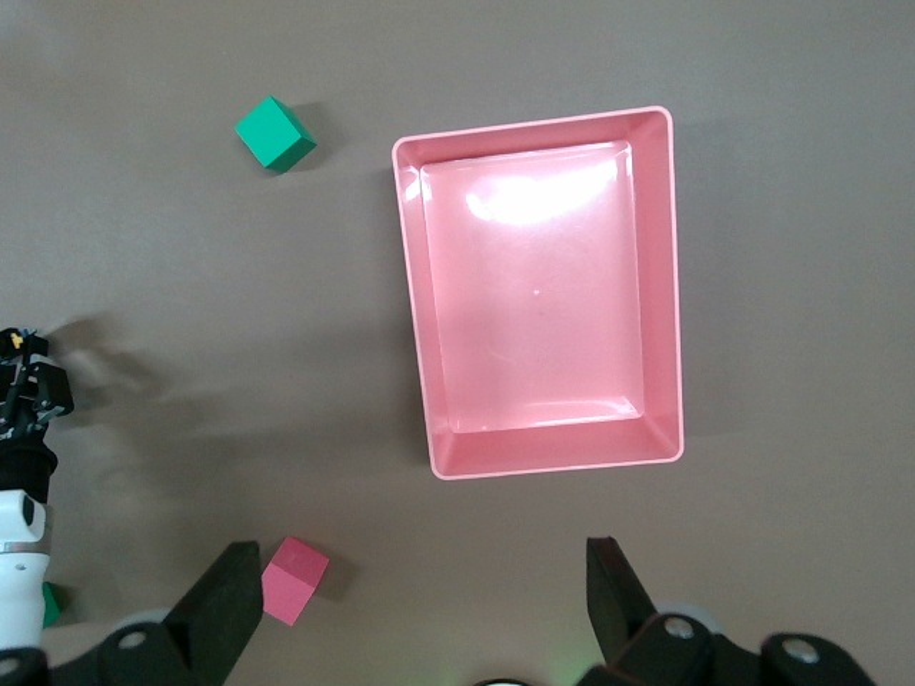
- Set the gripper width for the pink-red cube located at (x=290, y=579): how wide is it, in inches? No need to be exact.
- around 2 inches
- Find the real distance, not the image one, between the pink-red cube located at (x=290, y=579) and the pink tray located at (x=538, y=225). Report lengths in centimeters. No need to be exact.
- around 48 centimeters
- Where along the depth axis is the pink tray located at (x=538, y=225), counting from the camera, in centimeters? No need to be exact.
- around 58 centimeters
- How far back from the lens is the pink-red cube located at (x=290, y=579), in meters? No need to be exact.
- around 0.62 meters
